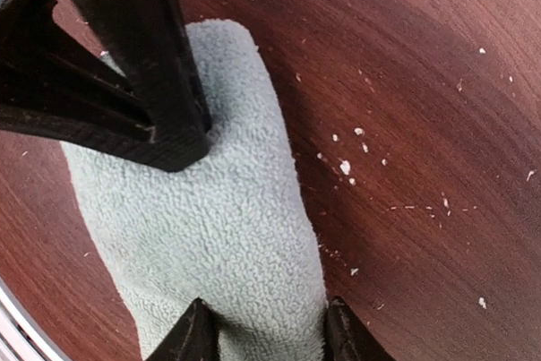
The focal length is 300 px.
The straight-line distance between the gripper tips and the cloth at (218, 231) is 3.6 centimeters.
